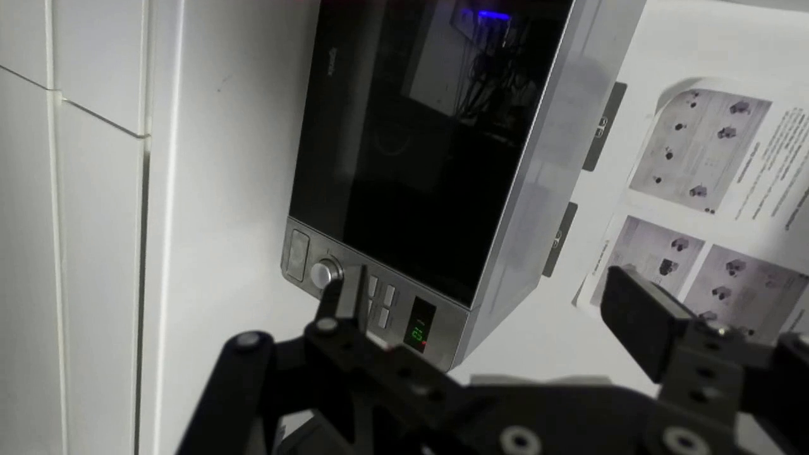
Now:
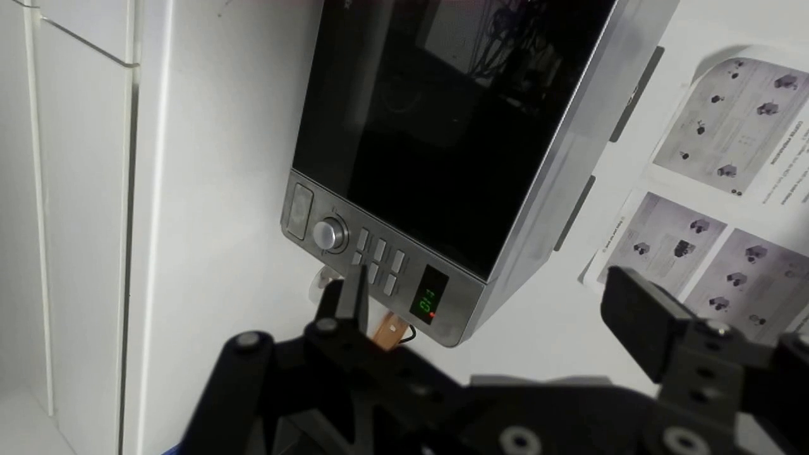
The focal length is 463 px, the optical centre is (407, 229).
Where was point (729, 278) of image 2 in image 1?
[714, 292]
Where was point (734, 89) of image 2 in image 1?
[694, 117]
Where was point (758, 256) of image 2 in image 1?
[738, 270]
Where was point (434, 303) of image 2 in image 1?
[425, 332]
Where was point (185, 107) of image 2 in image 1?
[191, 169]
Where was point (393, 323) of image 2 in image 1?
hidden
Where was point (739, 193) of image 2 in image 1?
[712, 211]
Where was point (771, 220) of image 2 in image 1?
[745, 234]
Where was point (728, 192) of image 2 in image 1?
[702, 211]
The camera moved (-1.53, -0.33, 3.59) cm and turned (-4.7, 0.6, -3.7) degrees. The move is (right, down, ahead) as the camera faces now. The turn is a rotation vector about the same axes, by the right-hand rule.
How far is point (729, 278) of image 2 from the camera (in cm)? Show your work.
Match in image 1: (714, 292)
Lens distortion: small
Corrected for the turn = (714, 292) rotated by (4.7, -0.6, 3.7) degrees = (701, 273)
Disparity in x = 701 − 729 = -28 px
Pixels from centre = 701 − 407 = 294 px
Depth = (focal length × move right − pixels from centre × move ahead) / disparity = (463 × (-1.53) − 294 × 3.59) / (-28) = (-708.39 − 1055.46) / (-28) = -1763.85 / (-28) = 63.0 cm
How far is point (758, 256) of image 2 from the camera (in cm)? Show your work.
Match in image 1: (738, 270)
Lens distortion: small
Corrected for the turn = (738, 270) rotated by (4.7, -0.6, 3.7) degrees = (727, 253)
Disparity in x = 727 − 758 = -31 px
Pixels from centre = 727 − 407 = 320 px
Depth = (focal length × move right − pixels from centre × move ahead) / disparity = (463 × (-1.53) − 320 × 3.59) / (-31) = (-708.39 − 1148.8) / (-31) = -1857.19 / (-31) = 59.9 cm
